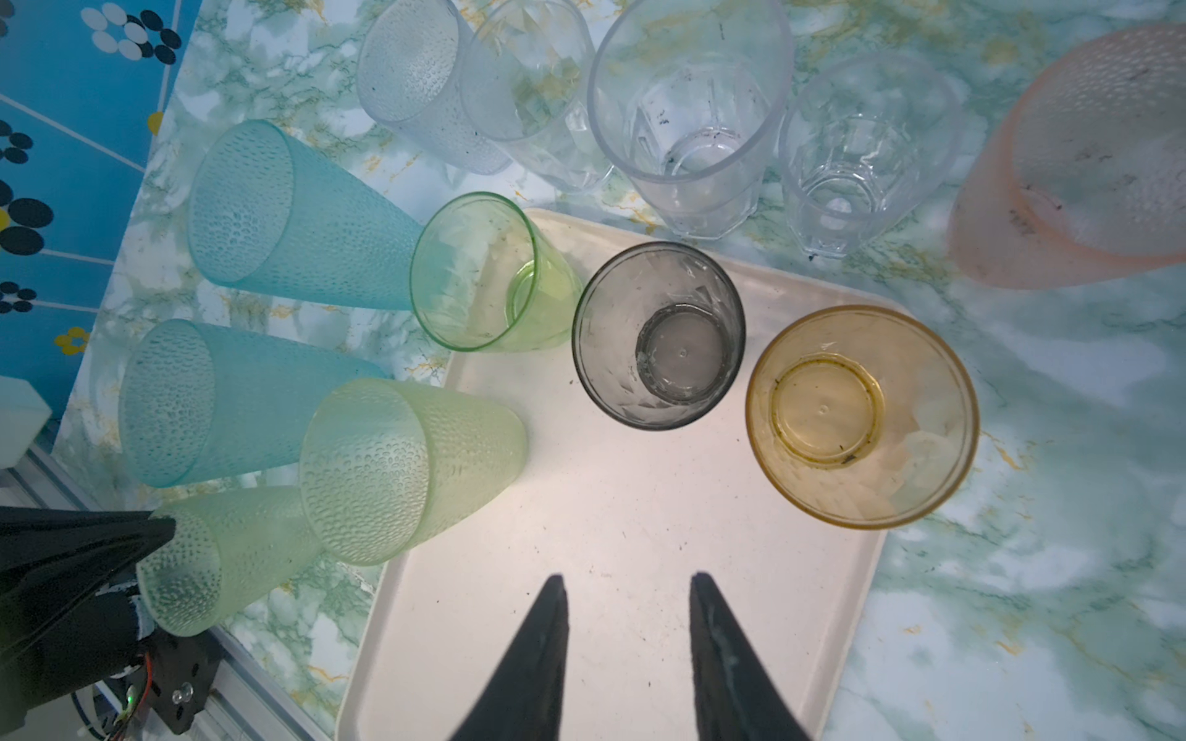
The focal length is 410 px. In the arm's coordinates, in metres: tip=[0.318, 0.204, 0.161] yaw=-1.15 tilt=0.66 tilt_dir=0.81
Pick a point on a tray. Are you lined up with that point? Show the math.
Tray: at (627, 507)
Going straight down, the gripper lands at: (694, 490)
Error right in the picture ≈ -0.039 m
Error up in the picture ≈ -0.012 m
Picture right, in the arm's axes = (cos(yaw), sin(yaw)) = (cos(-1.15), sin(-1.15)) = (0.408, -0.913)
Picture up, in the arm's axes = (-sin(yaw), cos(yaw)) = (0.913, 0.408)
Move = error right · picture right + error up · picture up = -0.039 · (0.408, -0.913) + (-0.012) · (0.913, 0.408) = (-0.027, 0.031) m
Target = tip + move = (0.318, 0.204) + (-0.027, 0.031) = (0.291, 0.235) m
Length of the move = √((-0.027)² + 0.031²) = 0.041 m
Lined up (within 0.02 m)? 0.041 ≥ 0.02, so no
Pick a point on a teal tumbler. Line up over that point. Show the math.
Teal tumbler: at (294, 233)
Going straight down, the gripper lands at: (694, 490)
Error right in the picture ≈ -0.174 m
Error up in the picture ≈ 0.120 m
Picture right, in the arm's axes = (cos(yaw), sin(yaw)) = (cos(-1.15), sin(-1.15)) = (0.408, -0.913)
Picture up, in the arm's axes = (-sin(yaw), cos(yaw)) = (0.913, 0.408)
Move = error right · picture right + error up · picture up = -0.174 · (0.408, -0.913) + 0.120 · (0.913, 0.408) = (0.039, 0.208) m
Target = tip + move = (0.318, 0.204) + (0.039, 0.208) = (0.357, 0.412) m
Length of the move = √(0.039² + 0.208²) = 0.212 m
Lined up already (within 0.02 m)? 0.212 ≥ 0.02, so no
